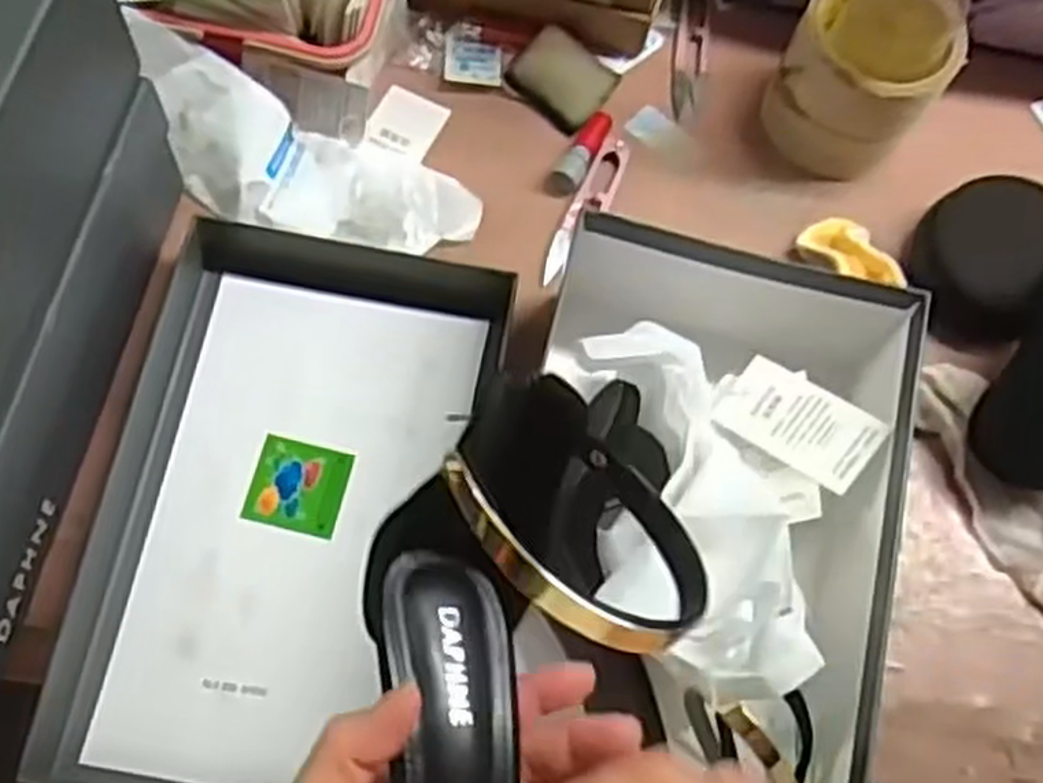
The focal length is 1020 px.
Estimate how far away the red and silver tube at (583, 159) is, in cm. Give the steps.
Endpoints: (607, 113), (554, 196)
True size ≈ 5.8 cm
Size in pixels = √((607 − 554)² + (196 − 113)²) = 98 px
Depth = focal length × true size / size in pixels = 1020 × 5.8 / 98 = 60.4 cm
